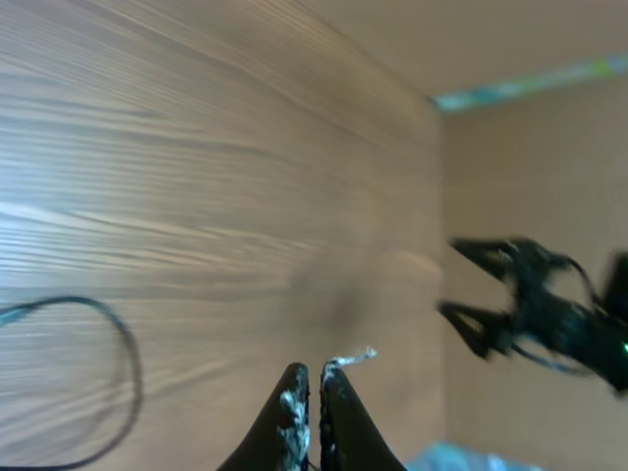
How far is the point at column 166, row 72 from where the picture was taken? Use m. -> 0.487 m.
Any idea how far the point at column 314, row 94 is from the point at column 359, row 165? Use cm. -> roughly 15.6 cm
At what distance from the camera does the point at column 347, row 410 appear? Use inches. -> 2.8 in.
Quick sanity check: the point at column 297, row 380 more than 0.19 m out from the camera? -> Nope
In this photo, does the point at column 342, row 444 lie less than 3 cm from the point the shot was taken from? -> Nope
